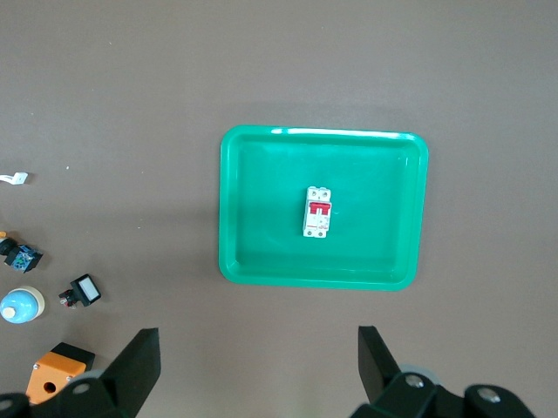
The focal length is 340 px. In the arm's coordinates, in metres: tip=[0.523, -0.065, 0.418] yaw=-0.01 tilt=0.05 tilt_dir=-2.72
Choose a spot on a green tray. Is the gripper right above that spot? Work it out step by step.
Green tray: at (372, 171)
Where the gripper would land: (282, 212)
Error right in the image ~ 0.150 m
Error up in the image ~ 0.067 m
Image right, in the arm's axes = (cos(yaw), sin(yaw)) = (cos(-0.01), sin(-0.01)) = (1.000, -0.010)
Image up, in the arm's axes = (-sin(yaw), cos(yaw)) = (0.010, 1.000)
Move = error right * image right + error up * image up = 0.150 * (1.000, -0.010) + 0.067 * (0.010, 1.000) = (0.151, 0.066) m
Target = tip + move = (0.523, -0.065) + (0.151, 0.066) = (0.674, 0.001) m
Distance to move = sqrt(0.151**2 + 0.066**2) = 0.165 m
Lined up (within 0.02 m)? 0.165 >= 0.02, so no
